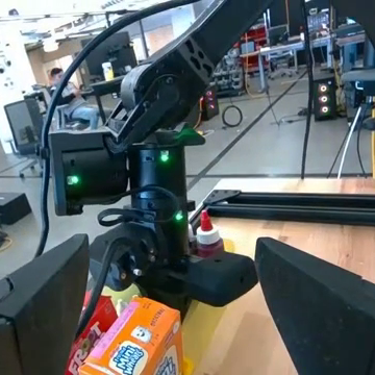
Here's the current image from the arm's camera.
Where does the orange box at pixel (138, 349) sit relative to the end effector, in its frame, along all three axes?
Left 1.4 centimeters, down 12.2 centimeters and forward 8.0 centimeters.
